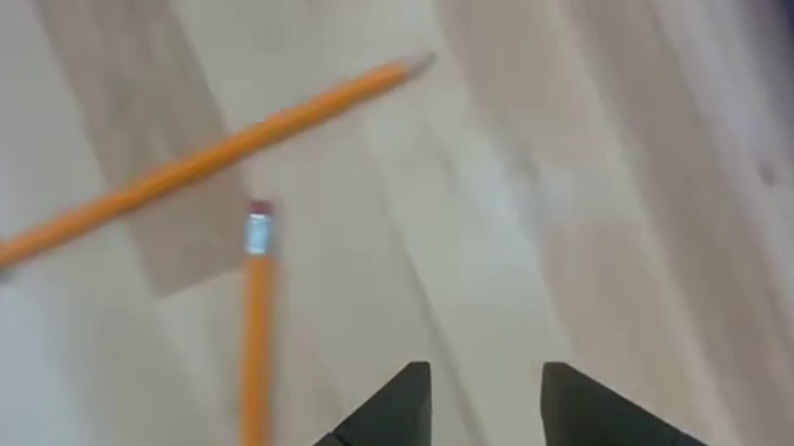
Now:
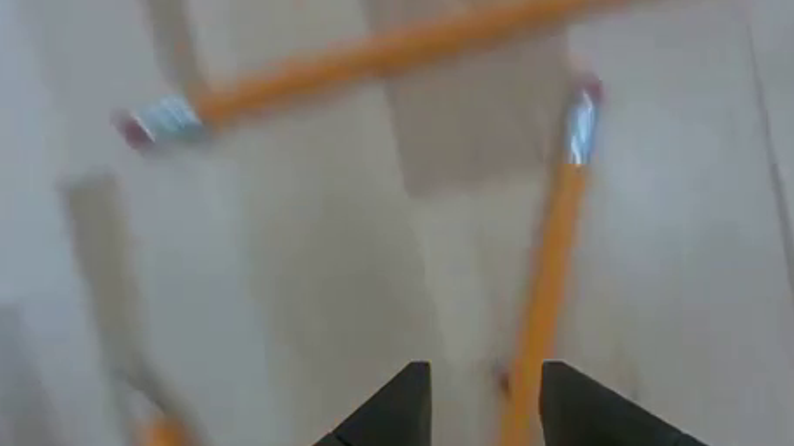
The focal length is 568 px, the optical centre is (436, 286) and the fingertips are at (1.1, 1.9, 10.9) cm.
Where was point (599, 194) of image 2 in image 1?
[285, 282]
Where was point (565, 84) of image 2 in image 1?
[246, 206]
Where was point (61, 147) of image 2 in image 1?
out of view
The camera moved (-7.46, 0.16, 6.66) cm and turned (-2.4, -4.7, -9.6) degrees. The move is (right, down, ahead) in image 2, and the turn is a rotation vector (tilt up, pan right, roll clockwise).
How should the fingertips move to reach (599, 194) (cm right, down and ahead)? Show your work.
In image 1: (285, 282)
Lens distortion: small
Corrected for the turn = (285, 282) rotated by (2.4, 4.7, 9.6) degrees = (338, 238)
Parallax in x = 338 - 599 = -261 px
Pixels from centre = 338 - 436 = -98 px
Depth = (focal length * move right - pixels from centre * move ahead) / parallax = (568 * (-7.46) - (-98) * 6.66) / (-261) = (-4237.28 - (-652.68)) / (-261) = -3584.6 / (-261) = 13.7 cm
Right of the camera = (x - centre x) * depth / focal length = (599 - 436) * 13.7 / 568 = 3.9 cm
Down from the camera = (y - centre y) * depth / focal length = (194 - 286) * 13.7 / 568 = -2.2 cm
From the fingertips = (right, down, depth) - fingertips = (3.9, -2.2, 13.7) - (1.1, 1.9, 10.9) = (2.8, -4.1, 2.8) cm
Is that point where the fingertips would close? no
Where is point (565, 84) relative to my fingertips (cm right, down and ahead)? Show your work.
In image 1: (246, 206)
Lens distortion: small
Corrected for the turn = (246, 206) rotated by (2.4, 4.7, 9.6) degrees = (313, 157)
Parallax in x = 313 - 565 = -252 px
Pixels from centre = 313 - 436 = -123 px
Depth = (focal length * move right - pixels from centre * move ahead) / parallax = (568 * (-7.46) - (-123) * 6.66) / (-252) = (-4237.28 - (-819.18)) / (-252) = -3418.1 / (-252) = 13.6 cm
Right of the camera = (x - centre x) * depth / focal length = (565 - 436) * 13.6 / 568 = 3.1 cm
Down from the camera = (y - centre y) * depth / focal length = (84 - 286) * 13.6 / 568 = -4.8 cm
From the fingertips = (right, down, depth) - fingertips = (3.1, -4.8, 13.6) - (1.1, 1.9, 10.9) = (2.0, -6.7, 2.7) cm
Is that point where the fingertips would close? no
